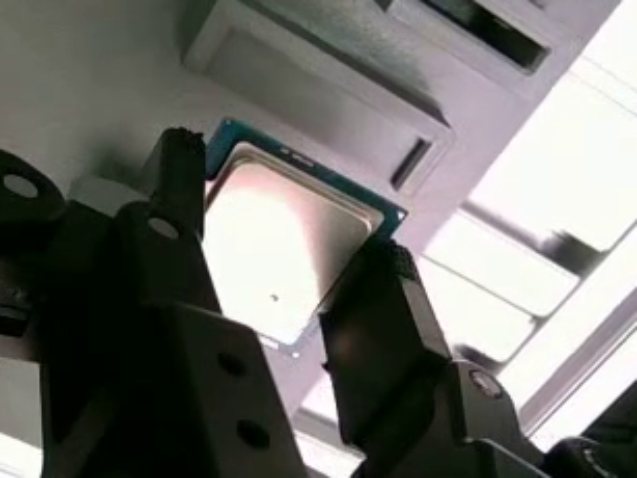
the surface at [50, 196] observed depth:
10.8 cm
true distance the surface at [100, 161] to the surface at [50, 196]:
7.7 cm
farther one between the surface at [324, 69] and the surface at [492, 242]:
the surface at [492, 242]
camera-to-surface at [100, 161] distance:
18.3 cm
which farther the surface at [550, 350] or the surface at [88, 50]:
the surface at [550, 350]
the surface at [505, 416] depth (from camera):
11.9 cm
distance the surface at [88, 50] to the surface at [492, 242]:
11.0 cm
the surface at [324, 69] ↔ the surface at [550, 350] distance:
11.1 cm
